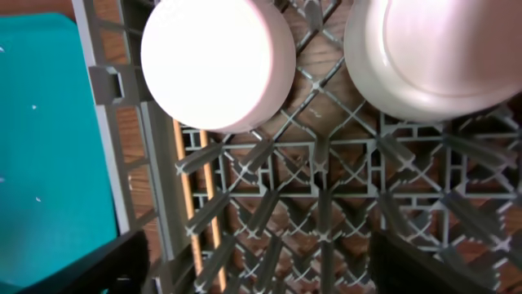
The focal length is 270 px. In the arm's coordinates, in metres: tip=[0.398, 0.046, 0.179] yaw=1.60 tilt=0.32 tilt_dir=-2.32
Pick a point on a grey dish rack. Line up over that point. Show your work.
Grey dish rack: at (327, 155)
Spot straight below the gripper: (299, 146)
Error right in the image ~ 0.027 m
Error up in the image ~ -0.006 m
Image right, in the arm's axes = (cos(yaw), sin(yaw)) = (cos(1.60), sin(1.60)) = (-0.029, 1.000)
Image up, in the arm's axes = (-sin(yaw), cos(yaw)) = (-1.000, -0.029)
Move = error right * image right + error up * image up = 0.027 * (-0.029, 1.000) + (-0.006) * (-1.000, -0.029) = (0.005, 0.027) m
Goal = tip + move = (0.398, 0.046) + (0.005, 0.027) = (0.403, 0.073) m
Length of the move = sqrt(0.005**2 + 0.027**2) = 0.027 m
Lined up already (within 0.02 m)? 0.027 >= 0.02, so no
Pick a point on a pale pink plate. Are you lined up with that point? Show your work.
Pale pink plate: at (431, 53)
Spot straight below the gripper: (299, 146)
Error right in the image ~ 0.078 m
Error up in the image ~ 0.074 m
Image right, in the arm's axes = (cos(yaw), sin(yaw)) = (cos(1.60), sin(1.60)) = (-0.029, 1.000)
Image up, in the arm's axes = (-sin(yaw), cos(yaw)) = (-1.000, -0.029)
Move = error right * image right + error up * image up = 0.078 * (-0.029, 1.000) + 0.074 * (-1.000, -0.029) = (-0.076, 0.076) m
Goal = tip + move = (0.398, 0.046) + (-0.076, 0.076) = (0.322, 0.122) m
Length of the move = sqrt((-0.076)**2 + 0.076**2) = 0.107 m
Lined up (within 0.02 m)? 0.107 >= 0.02, so no
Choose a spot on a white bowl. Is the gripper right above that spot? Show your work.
White bowl: at (217, 60)
Spot straight below the gripper: (299, 146)
Error right in the image ~ -0.050 m
Error up in the image ~ 0.072 m
Image right, in the arm's axes = (cos(yaw), sin(yaw)) = (cos(1.60), sin(1.60)) = (-0.029, 1.000)
Image up, in the arm's axes = (-sin(yaw), cos(yaw)) = (-1.000, -0.029)
Move = error right * image right + error up * image up = -0.050 * (-0.029, 1.000) + 0.072 * (-1.000, -0.029) = (-0.071, -0.052) m
Goal = tip + move = (0.398, 0.046) + (-0.071, -0.052) = (0.327, -0.006) m
Length of the move = sqrt((-0.071)**2 + (-0.052)**2) = 0.088 m
Lined up (within 0.02 m)? 0.088 >= 0.02, so no
